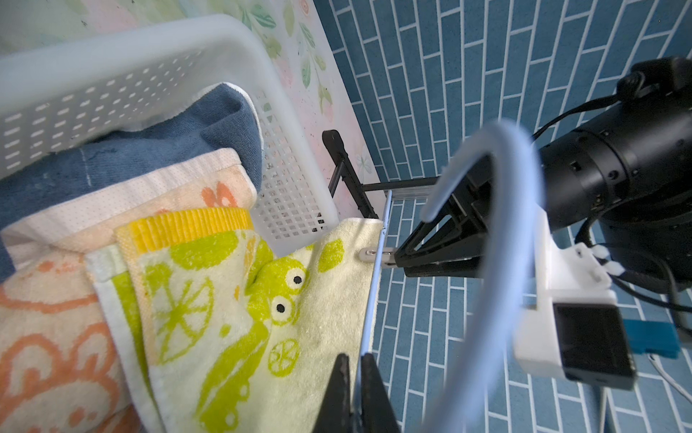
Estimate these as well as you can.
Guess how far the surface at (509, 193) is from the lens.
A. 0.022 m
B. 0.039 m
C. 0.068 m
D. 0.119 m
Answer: C
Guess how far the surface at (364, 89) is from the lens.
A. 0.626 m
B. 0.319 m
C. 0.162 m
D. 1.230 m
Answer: A
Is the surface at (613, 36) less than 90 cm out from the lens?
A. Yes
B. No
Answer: A
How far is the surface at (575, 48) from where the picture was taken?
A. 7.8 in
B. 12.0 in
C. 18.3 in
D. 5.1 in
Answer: C
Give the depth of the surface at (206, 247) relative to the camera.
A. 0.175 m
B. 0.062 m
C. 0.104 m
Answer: A
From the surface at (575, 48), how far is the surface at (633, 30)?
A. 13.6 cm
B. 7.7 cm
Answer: B
